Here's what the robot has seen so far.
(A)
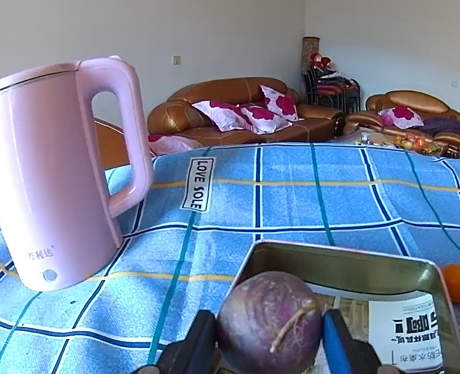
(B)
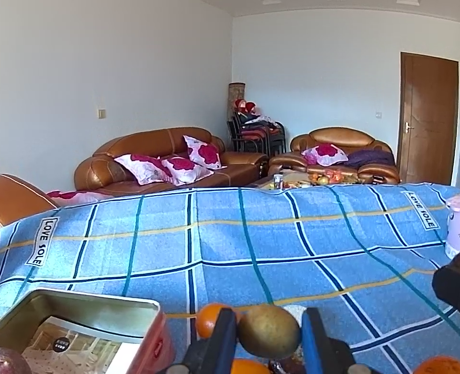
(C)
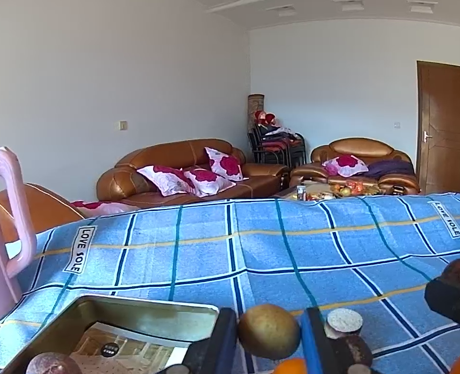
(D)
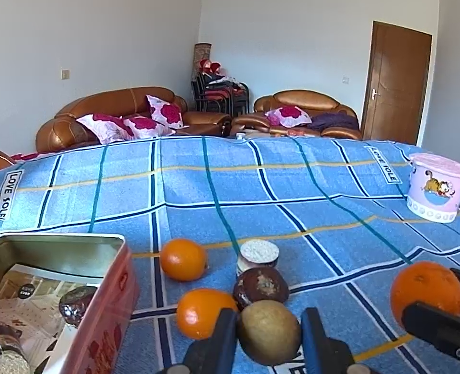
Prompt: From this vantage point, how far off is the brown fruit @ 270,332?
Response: 99 mm

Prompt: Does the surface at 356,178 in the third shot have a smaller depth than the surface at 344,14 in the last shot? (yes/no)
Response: yes

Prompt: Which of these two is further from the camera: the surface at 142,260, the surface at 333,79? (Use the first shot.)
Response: the surface at 333,79

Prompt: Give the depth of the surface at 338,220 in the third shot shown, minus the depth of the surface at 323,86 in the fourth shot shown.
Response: -3485 mm

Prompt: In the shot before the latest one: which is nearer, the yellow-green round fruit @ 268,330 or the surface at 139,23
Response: the yellow-green round fruit @ 268,330

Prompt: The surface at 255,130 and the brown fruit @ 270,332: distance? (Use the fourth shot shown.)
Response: 3202 mm

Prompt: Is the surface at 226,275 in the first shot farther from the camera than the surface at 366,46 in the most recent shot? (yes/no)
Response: no

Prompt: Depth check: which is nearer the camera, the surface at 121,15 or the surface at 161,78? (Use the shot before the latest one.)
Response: the surface at 121,15

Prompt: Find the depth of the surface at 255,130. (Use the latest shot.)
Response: 3218 mm

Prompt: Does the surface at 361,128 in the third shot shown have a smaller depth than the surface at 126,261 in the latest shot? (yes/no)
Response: no

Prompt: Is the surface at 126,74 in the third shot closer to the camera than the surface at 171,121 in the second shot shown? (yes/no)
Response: yes

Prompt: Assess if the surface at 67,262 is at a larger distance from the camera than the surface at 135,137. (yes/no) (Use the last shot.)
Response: no

